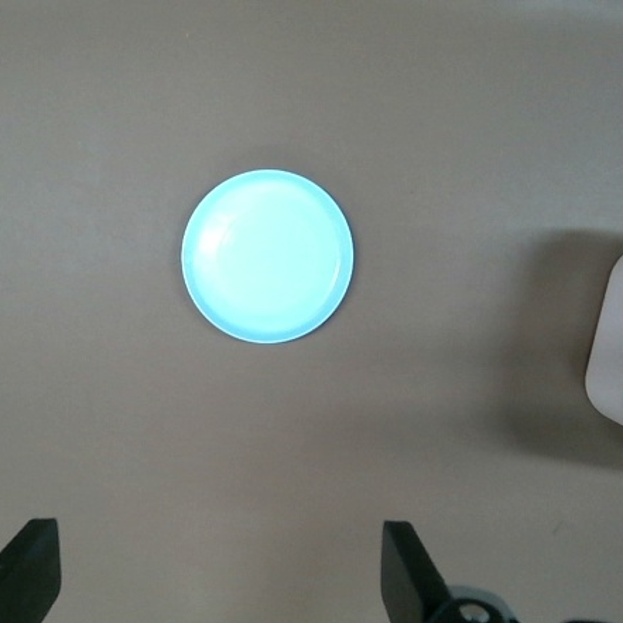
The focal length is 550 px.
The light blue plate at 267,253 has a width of 18cm.
